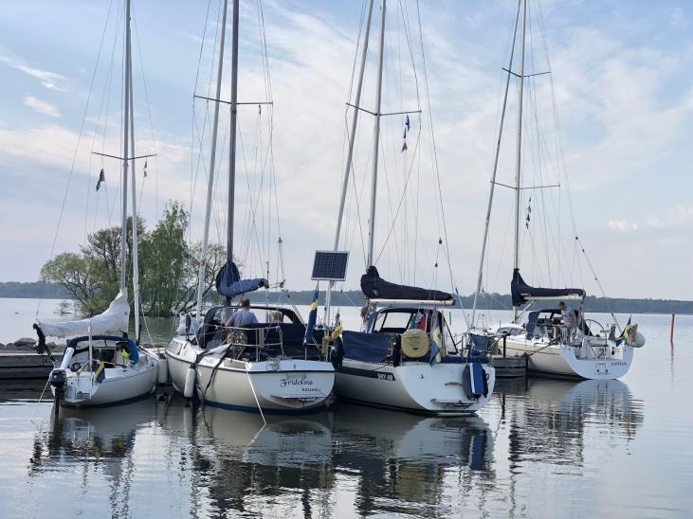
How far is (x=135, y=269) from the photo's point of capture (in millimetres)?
29438

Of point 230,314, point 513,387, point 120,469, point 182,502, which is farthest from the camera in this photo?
point 513,387

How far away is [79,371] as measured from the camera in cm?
2009

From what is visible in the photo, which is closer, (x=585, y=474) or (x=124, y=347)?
(x=585, y=474)

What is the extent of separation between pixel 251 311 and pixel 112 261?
47433mm

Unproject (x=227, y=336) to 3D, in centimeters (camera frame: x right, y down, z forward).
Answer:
(-297, 194, 2077)

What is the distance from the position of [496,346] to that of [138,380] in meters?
17.6

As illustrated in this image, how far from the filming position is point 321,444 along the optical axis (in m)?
16.2

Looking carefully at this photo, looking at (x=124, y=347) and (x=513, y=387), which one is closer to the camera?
(x=124, y=347)

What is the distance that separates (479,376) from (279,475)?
8.02m

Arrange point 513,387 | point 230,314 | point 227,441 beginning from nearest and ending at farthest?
point 227,441
point 230,314
point 513,387

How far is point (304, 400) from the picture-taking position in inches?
758

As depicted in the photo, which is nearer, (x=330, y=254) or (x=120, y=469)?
(x=120, y=469)

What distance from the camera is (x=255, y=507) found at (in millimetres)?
11242

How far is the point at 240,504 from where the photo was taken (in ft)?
37.3

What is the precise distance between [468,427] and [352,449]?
4319 mm

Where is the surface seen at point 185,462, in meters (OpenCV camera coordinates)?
(-2.78, 3.51, 14.29)

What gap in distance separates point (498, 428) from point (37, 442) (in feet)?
33.2

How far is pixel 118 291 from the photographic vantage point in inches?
2509

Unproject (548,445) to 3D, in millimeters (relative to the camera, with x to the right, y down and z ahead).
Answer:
(4178, 3854, 17125)

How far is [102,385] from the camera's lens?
2003cm

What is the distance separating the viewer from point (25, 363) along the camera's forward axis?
2645 centimetres

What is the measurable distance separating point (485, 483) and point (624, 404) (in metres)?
13.3
